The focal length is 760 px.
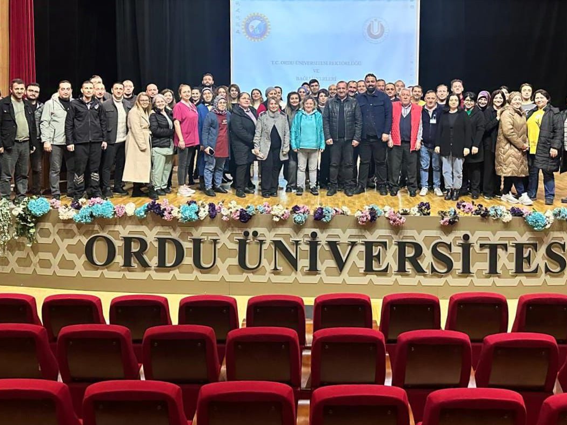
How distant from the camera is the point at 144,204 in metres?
8.03

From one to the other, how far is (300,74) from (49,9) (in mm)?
4432

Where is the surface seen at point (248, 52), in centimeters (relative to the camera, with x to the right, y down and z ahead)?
(-64, -292, 1395)

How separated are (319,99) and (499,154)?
255 cm

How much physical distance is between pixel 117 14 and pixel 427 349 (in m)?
12.3

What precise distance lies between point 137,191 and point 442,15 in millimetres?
7187

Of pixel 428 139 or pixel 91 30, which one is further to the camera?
pixel 91 30

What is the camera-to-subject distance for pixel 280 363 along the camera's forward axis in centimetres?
386

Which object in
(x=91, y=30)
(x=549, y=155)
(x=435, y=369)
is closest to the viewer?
(x=435, y=369)

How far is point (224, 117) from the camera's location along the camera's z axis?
32.0ft

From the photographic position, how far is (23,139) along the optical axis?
9.04m

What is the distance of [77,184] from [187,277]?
2380 millimetres

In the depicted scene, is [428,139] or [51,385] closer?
[51,385]

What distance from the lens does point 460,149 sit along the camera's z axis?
904cm

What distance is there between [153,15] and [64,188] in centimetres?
552

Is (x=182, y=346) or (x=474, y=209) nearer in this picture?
(x=182, y=346)

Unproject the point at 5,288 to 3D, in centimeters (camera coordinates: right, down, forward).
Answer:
(-282, 77, 787)

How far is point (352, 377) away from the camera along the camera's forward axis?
12.6ft

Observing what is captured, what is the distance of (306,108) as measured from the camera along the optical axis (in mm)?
9480

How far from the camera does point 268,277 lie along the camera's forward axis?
7578mm

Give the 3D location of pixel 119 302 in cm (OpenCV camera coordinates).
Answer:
(-105, 58, 494)

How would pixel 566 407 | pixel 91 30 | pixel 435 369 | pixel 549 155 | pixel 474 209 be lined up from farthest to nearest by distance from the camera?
pixel 91 30 → pixel 549 155 → pixel 474 209 → pixel 435 369 → pixel 566 407

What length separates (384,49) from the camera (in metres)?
13.6
